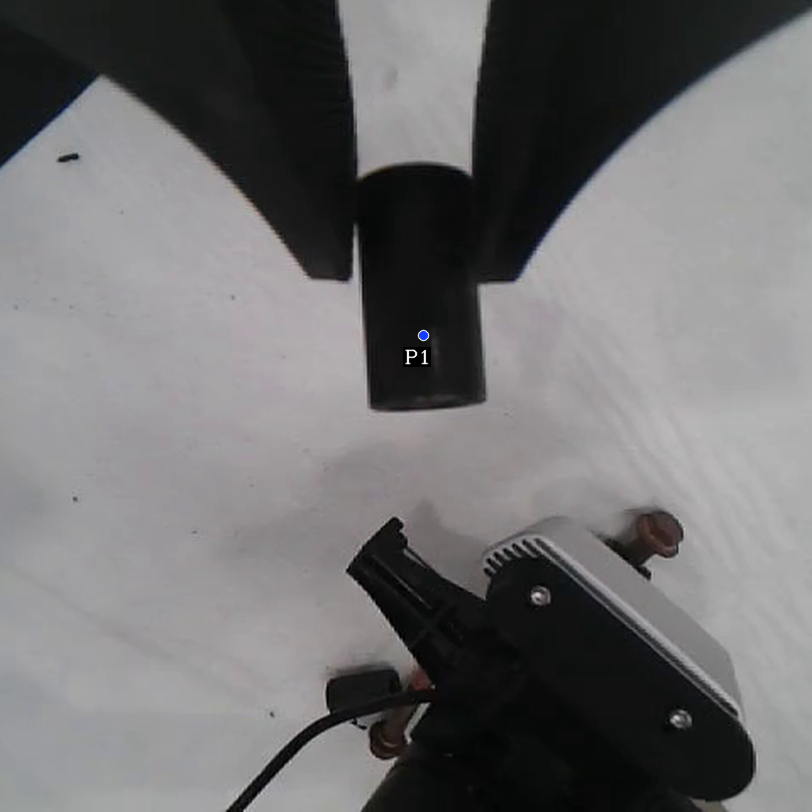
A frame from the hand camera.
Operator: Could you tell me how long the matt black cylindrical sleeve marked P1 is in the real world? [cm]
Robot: 3 centimeters
